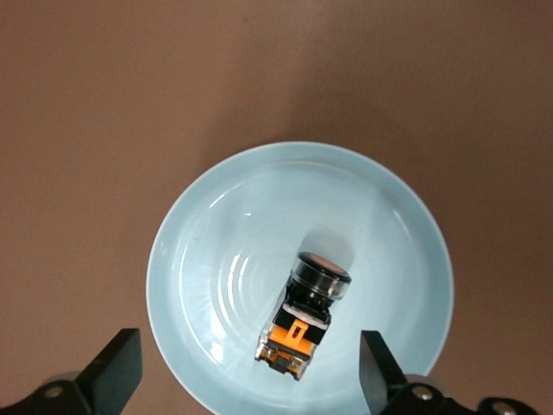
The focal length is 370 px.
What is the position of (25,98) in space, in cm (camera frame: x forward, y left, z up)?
(23.9, 16.3, 7.1)

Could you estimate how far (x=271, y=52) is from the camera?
0.230 metres

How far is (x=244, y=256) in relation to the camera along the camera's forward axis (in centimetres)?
23.7

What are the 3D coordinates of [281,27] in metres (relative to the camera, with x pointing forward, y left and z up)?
(0.228, -0.003, 0.111)

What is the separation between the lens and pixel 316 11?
8.92 inches

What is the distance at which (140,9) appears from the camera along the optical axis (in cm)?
23.1

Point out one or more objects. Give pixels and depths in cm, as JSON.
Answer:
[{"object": "pale blue glazed plate", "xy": [204, 263], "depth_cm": 23.8}]

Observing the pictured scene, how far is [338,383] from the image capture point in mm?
241

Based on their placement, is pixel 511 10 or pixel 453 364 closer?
pixel 511 10

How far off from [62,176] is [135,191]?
0.164 feet

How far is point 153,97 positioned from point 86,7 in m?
0.070

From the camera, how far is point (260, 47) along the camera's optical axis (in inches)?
9.05

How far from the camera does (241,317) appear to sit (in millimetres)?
241

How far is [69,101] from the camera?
23.8 centimetres

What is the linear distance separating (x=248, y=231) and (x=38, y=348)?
170mm

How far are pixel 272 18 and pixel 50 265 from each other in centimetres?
21.7
